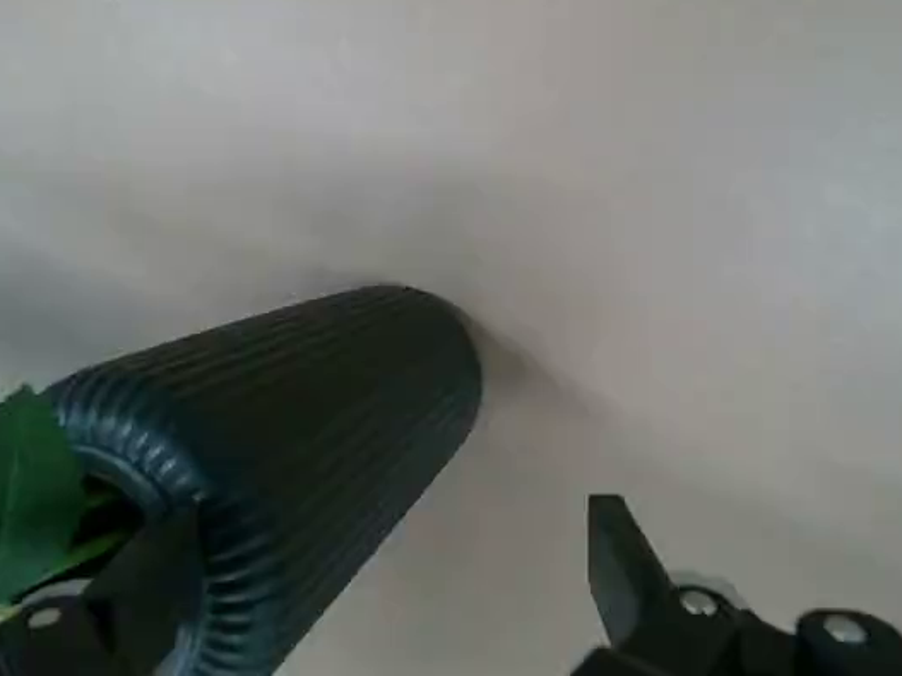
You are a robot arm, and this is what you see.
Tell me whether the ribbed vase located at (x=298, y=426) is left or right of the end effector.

Left

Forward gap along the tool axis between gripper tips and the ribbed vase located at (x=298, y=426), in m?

0.024 metres

